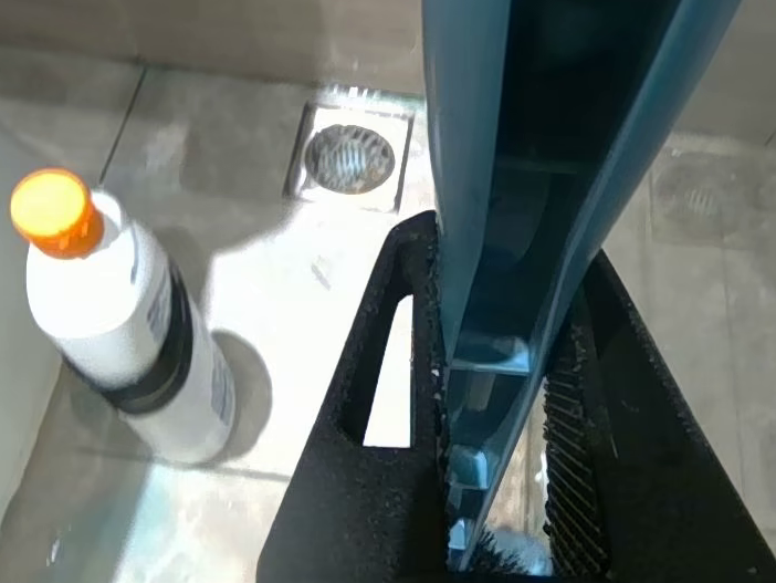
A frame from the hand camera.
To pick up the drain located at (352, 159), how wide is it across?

around 8.2cm

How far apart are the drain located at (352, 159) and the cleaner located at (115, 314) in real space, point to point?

around 34.8cm

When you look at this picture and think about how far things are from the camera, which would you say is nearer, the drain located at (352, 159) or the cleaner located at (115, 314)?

the cleaner

